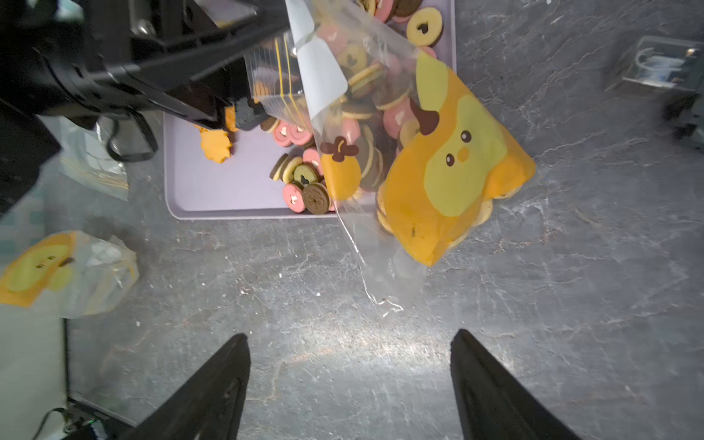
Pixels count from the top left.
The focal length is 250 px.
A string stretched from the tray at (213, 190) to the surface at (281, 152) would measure 11.7 cm.
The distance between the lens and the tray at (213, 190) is 33.1 cm.
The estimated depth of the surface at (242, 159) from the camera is 31.0 cm.
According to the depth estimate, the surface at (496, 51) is 20.7 cm from the camera.
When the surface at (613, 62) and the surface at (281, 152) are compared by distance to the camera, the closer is the surface at (613, 62).
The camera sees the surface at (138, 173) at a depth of 40.2 cm.
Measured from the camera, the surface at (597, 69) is 18.2 cm away.
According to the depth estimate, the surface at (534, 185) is 19.8 cm from the camera.
